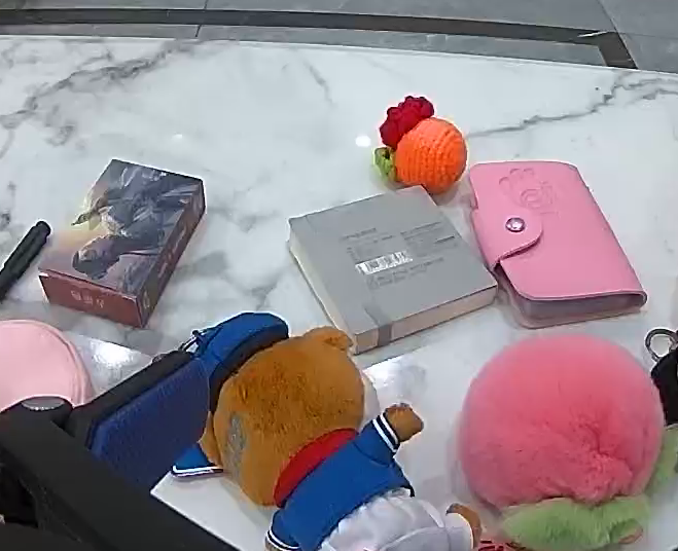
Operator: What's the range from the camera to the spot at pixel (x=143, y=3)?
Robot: The camera is 137 cm from the spot at pixel (x=143, y=3).
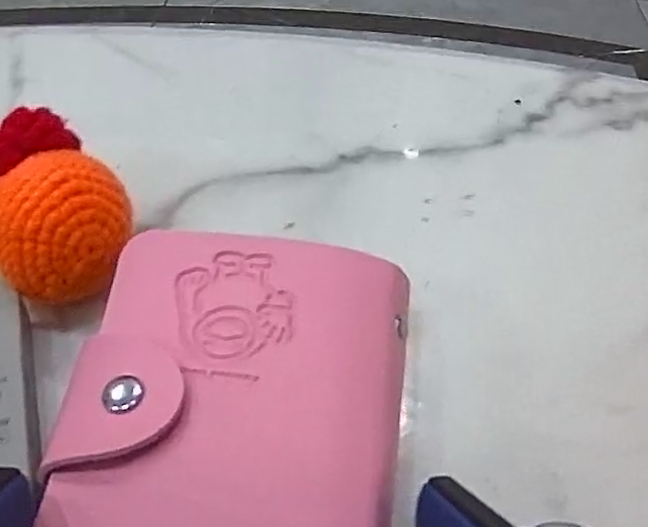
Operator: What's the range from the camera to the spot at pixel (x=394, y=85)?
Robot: The camera is 29 cm from the spot at pixel (x=394, y=85).
